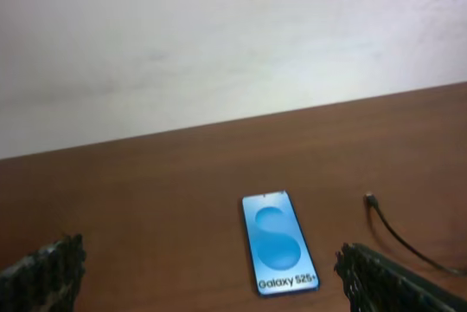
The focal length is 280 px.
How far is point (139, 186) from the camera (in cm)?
51.1
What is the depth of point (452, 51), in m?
0.602
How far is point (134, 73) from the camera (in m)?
0.563
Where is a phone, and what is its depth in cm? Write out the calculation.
Position in the image: (284, 269)
Edges: (250, 249), (304, 239)
Apparent span = √((304 - 250)² + (249 - 239)²) = 55 px
True span ≈ 7.3 cm
Distance = focal length · true span / apparent span = 280 · 7.3 / 55 = 37.2 cm
